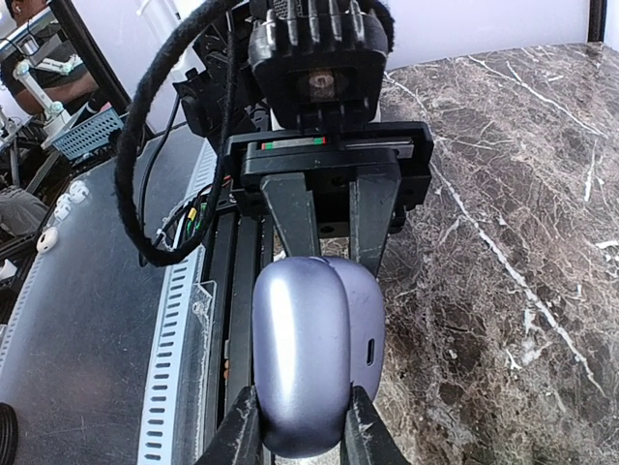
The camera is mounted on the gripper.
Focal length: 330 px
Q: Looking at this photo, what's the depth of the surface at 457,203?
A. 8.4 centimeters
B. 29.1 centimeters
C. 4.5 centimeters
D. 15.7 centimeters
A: B.
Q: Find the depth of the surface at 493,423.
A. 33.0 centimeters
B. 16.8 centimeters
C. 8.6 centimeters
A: B.
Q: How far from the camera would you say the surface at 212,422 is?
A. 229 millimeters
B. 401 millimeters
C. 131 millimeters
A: A.
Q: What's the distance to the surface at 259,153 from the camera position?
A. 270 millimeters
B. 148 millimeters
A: B.
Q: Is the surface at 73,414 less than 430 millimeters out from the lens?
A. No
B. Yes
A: B.
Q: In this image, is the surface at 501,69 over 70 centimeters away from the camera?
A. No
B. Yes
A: A.
